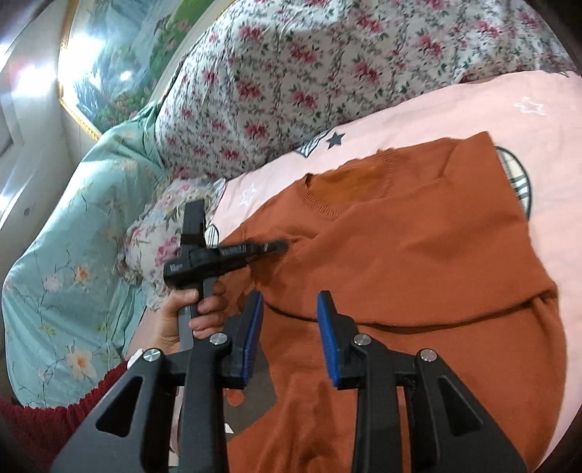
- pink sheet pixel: 455,109
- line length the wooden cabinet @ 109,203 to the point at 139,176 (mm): No wooden cabinet visible.
